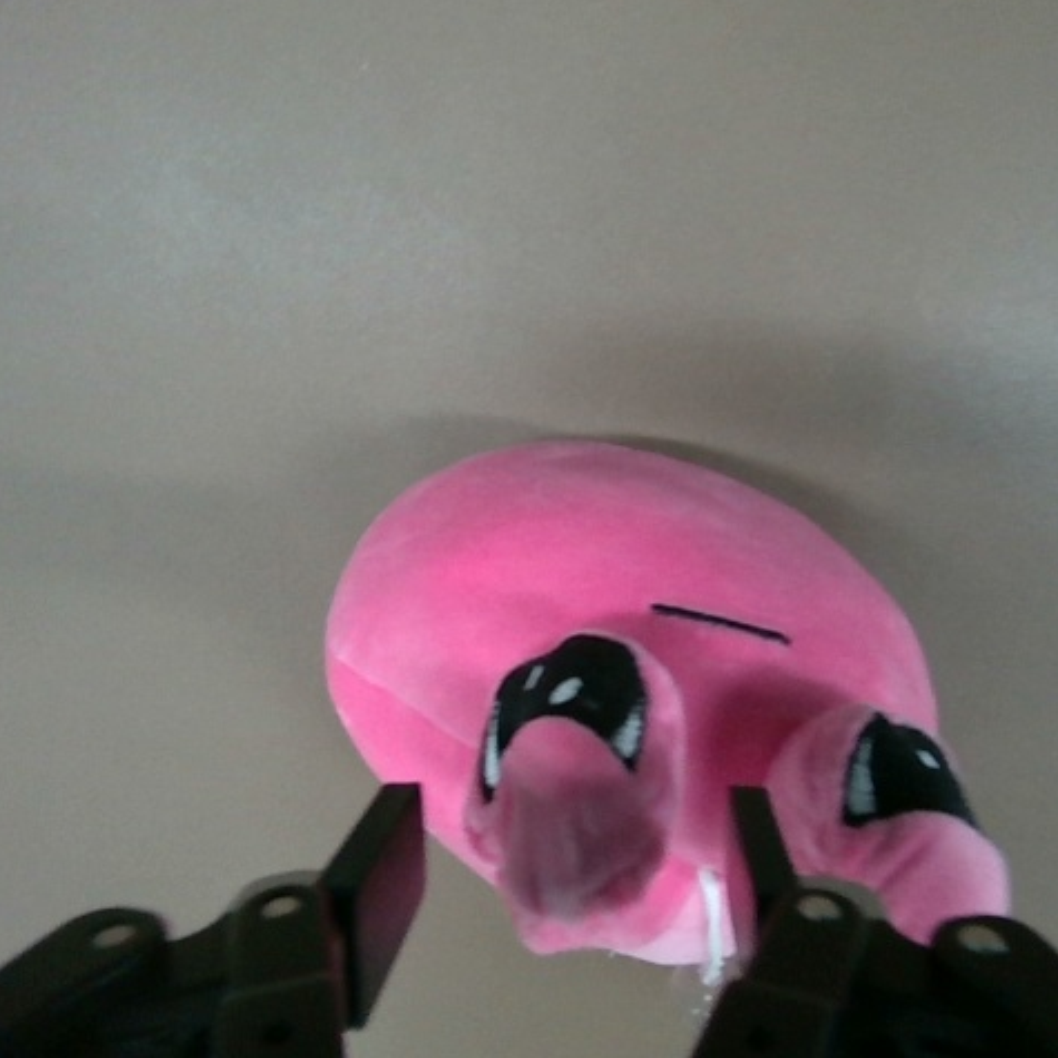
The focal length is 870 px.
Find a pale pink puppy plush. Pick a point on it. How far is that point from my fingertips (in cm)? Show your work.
Where the fingertips would meet: at (572, 859), depth ≈ 16.4 cm
Pale pink puppy plush: at (622, 689), depth ≈ 17.2 cm
Ahead = object depth - fingertip depth = 17.2 - 16.4 = 0.8 cm
Right of the fingertips ≈ 1.0 cm
Down from the fingertips ≈ -3.1 cm
Straight-line distance = √(ahead² + right² + down²) = √(0.8² + 1.0² + (-3.1)²) = 3.4 cm
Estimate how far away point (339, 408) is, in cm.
30.9
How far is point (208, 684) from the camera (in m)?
0.333
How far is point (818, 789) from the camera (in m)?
0.176
